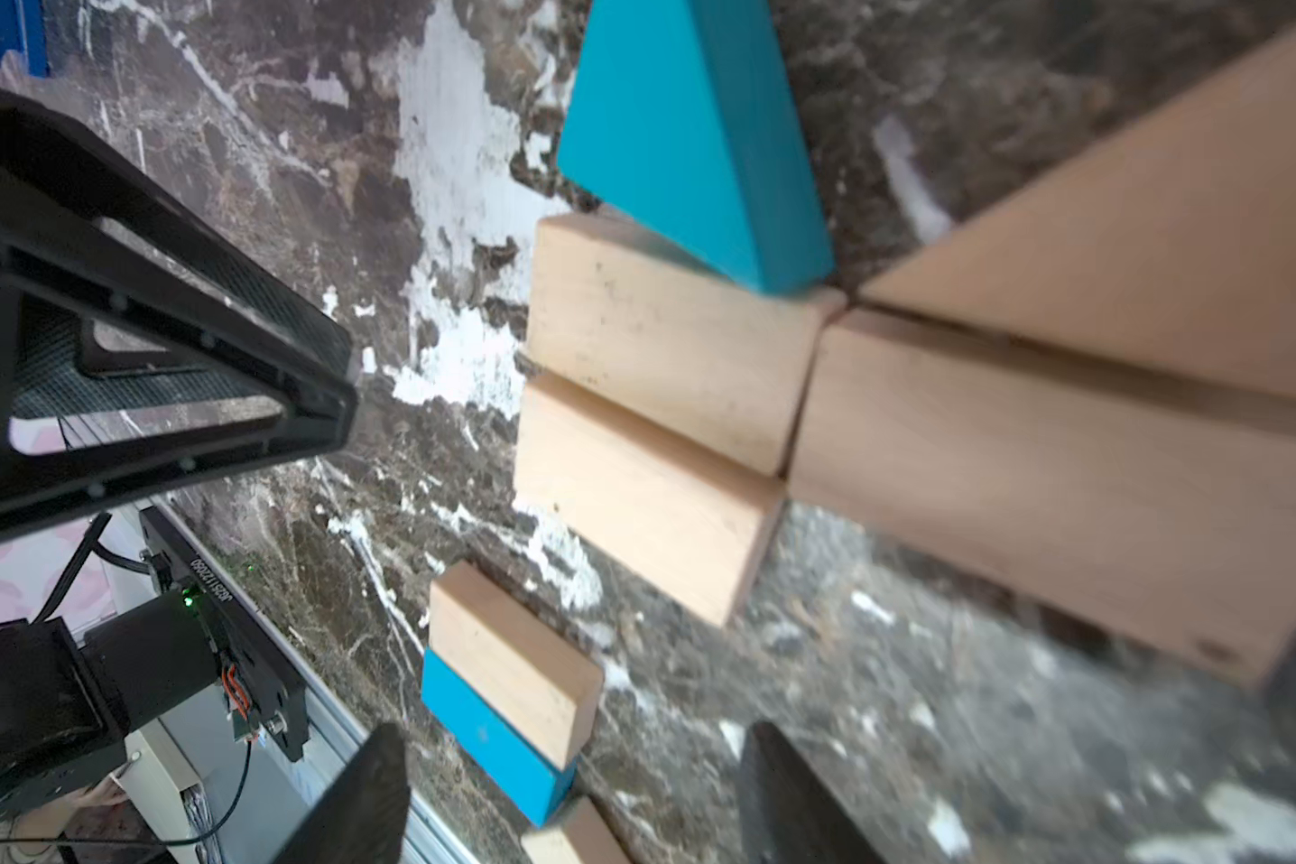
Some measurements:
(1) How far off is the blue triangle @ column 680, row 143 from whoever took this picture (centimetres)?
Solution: Its depth is about 8.5 cm.
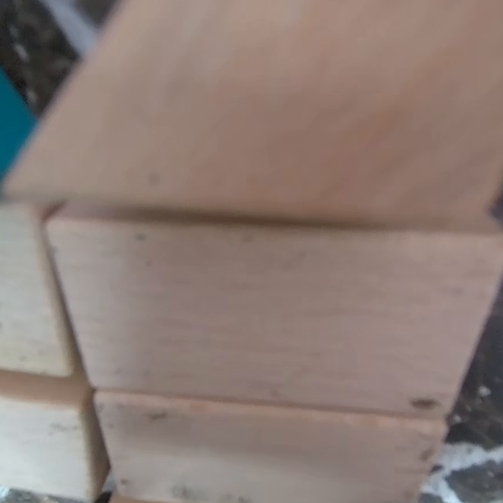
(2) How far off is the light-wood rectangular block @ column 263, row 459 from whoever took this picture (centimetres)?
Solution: Its depth is about 7.0 cm.
